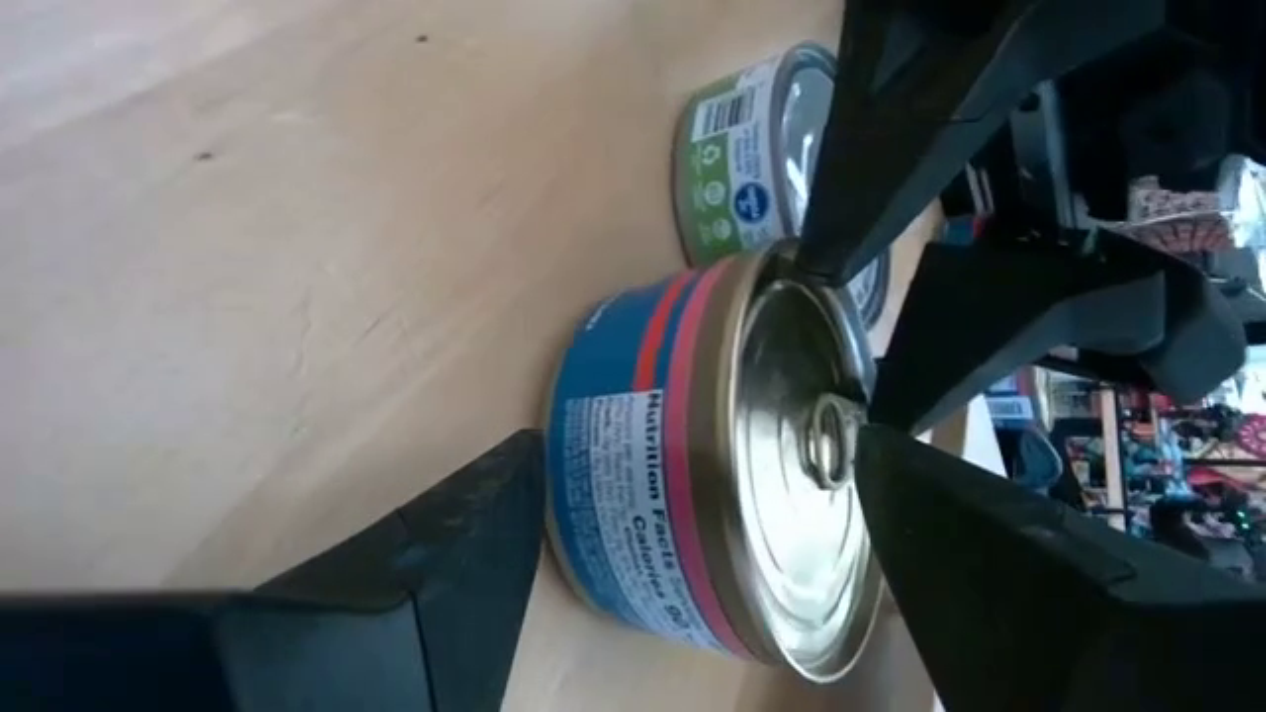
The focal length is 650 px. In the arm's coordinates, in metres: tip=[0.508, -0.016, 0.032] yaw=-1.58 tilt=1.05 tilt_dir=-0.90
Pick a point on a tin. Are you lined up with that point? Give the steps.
Tin: pixel (711, 455)
Where the gripper would land if lowered vertically: (692, 467)
Error right in the image ≈ -0.001 m
Error up in the image ≈ 0.001 m
Image right, in the arm's axes = (cos(yaw), sin(yaw)) = (cos(-1.58), sin(-1.58)) = (-0.009, -1.000)
Image up, in the arm's axes = (-sin(yaw), cos(yaw)) = (1.000, -0.009)
Move = error right · image right + error up · image up = -0.001 · (-0.009, -1.000) + 0.001 · (1.000, -0.009) = (0.001, 0.001) m
New position = tip + move = (0.508, -0.016) + (0.001, 0.001) = (0.509, -0.015) m
Length of the move = √(0.001² + 0.001²) = 0.001 m
Lined up (within 0.02 m)? 0.001 < 0.02, so yes
